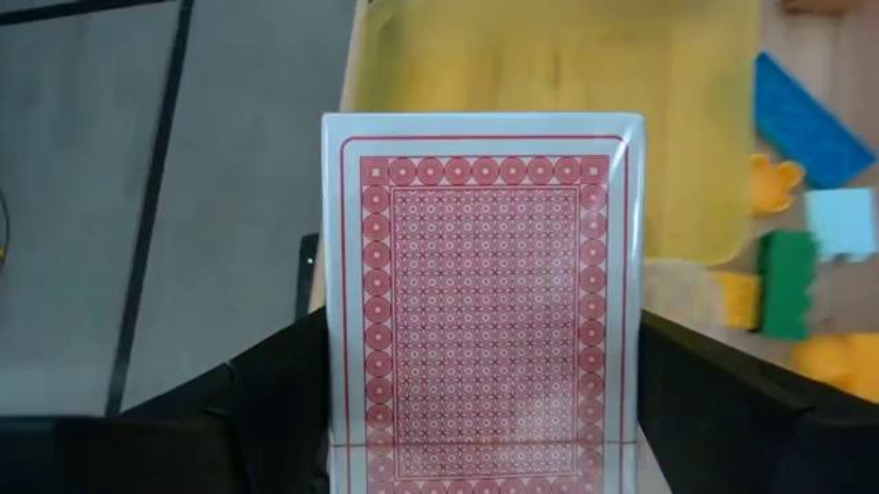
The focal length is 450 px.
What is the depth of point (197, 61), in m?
1.68
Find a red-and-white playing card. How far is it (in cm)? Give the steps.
Position in the image: (480, 287)
Edge pixels: (327, 303), (639, 303)
Apparent size = 639 - 327 = 312 px
Real size ≈ 6.4 cm
Distance = focal length · real size / apparent size = 450 · 6.4 / 312 = 9.2 cm
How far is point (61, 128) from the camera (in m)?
1.88
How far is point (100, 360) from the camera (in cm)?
165.5
